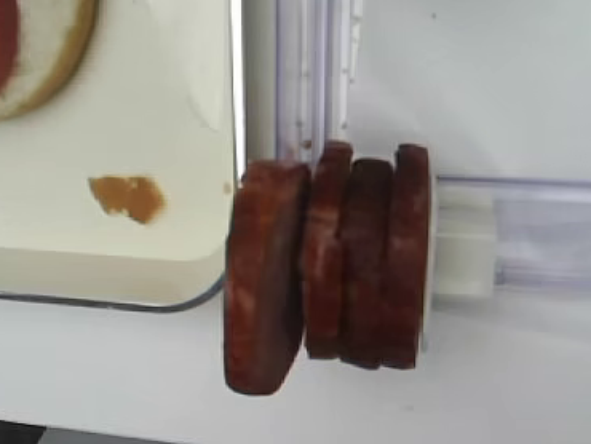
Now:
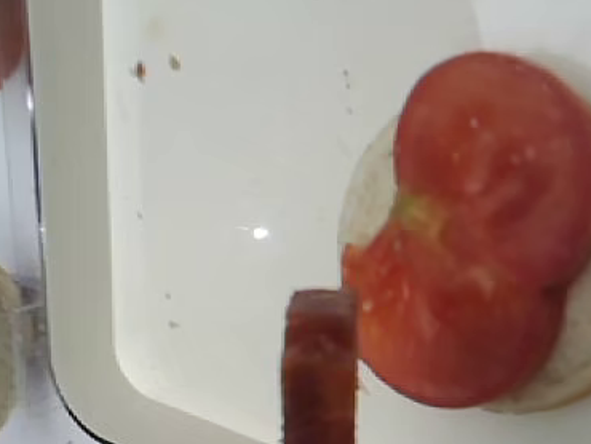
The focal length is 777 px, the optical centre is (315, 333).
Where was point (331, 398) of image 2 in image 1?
moved
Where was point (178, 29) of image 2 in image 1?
out of view
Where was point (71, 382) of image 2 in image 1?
out of view
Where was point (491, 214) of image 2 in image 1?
out of view
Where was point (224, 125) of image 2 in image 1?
out of view
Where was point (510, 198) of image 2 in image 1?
out of view
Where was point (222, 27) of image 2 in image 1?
out of view
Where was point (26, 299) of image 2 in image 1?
out of view
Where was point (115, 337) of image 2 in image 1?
out of view
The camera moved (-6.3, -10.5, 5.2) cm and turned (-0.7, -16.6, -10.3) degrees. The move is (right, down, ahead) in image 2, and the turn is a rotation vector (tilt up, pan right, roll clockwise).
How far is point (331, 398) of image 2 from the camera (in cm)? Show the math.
In image 1: it moved, so can't triangulate
Depth by eye ≈ 11.3 cm
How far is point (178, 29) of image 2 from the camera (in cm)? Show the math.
In image 1: out of view, so can't triangulate
Depth by eye ≈ 24.9 cm
